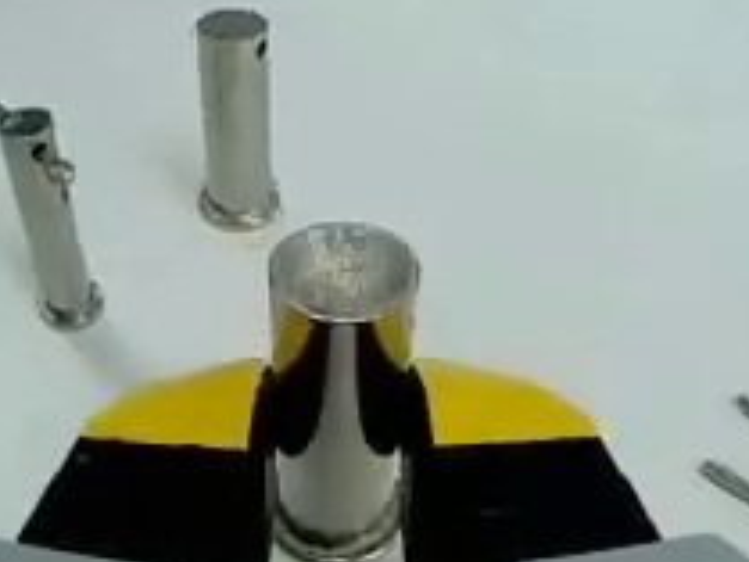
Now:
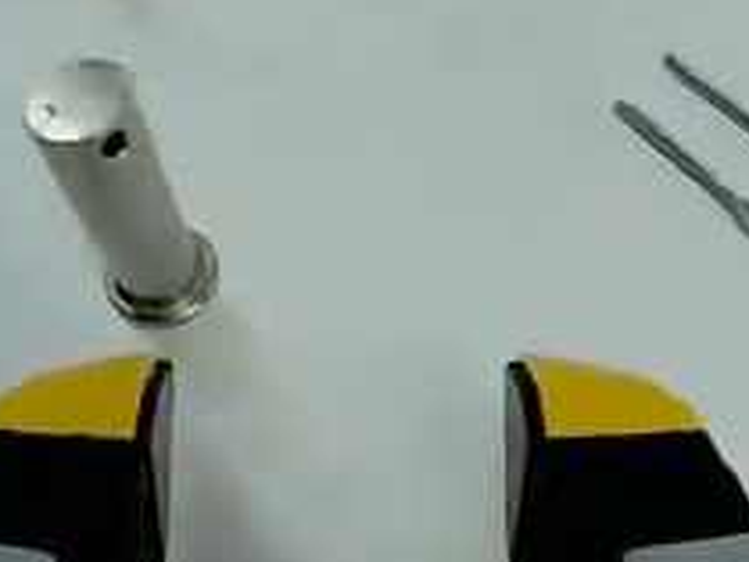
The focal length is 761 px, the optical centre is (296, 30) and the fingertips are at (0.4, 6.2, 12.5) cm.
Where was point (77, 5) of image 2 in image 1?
[39, 357]
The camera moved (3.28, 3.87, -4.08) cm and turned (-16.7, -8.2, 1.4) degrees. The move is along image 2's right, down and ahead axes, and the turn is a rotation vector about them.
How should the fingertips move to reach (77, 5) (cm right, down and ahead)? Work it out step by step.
Match in image 1: (39, 357)
Lens distortion: too large to triangulate
Depth ~ 23.9 cm
Right of the camera ~ -7.1 cm
Down from the camera ~ -0.8 cm
From the fingertips = (right, down, depth) - fingertips = (-7.1, -0.8, 23.9) - (0.4, 6.2, 12.5) = (-7.5, -7.0, 11.4) cm
Between the fingers? no
